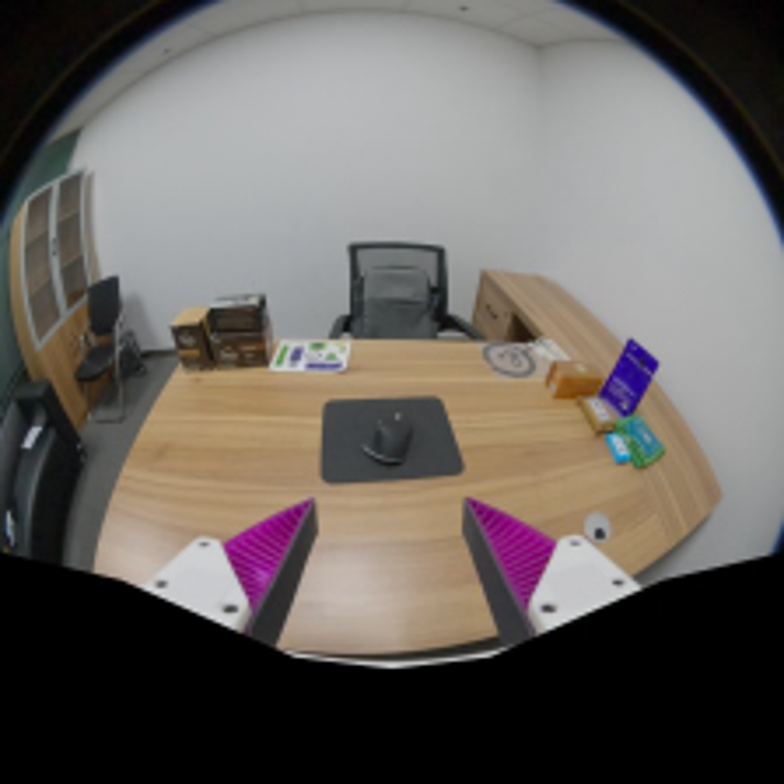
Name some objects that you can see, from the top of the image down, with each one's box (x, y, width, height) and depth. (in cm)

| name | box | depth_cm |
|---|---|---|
| black office chair | [329, 242, 154, 98] | 115.4 |
| wooden cabinet | [472, 273, 67, 70] | 139.0 |
| brown cardboard box | [172, 308, 42, 63] | 61.0 |
| brown cardboard box | [210, 322, 63, 46] | 66.9 |
| white printed paper | [528, 336, 42, 28] | 86.6 |
| purple box | [598, 340, 60, 76] | 62.2 |
| white printed paper | [270, 340, 80, 31] | 77.0 |
| brown cardboard box | [546, 360, 60, 39] | 66.7 |
| black mouse pad | [322, 399, 140, 84] | 60.2 |
| black computer mouse | [364, 413, 49, 53] | 54.1 |
| green packet | [616, 413, 49, 56] | 56.1 |
| blue packet | [606, 434, 24, 32] | 56.3 |

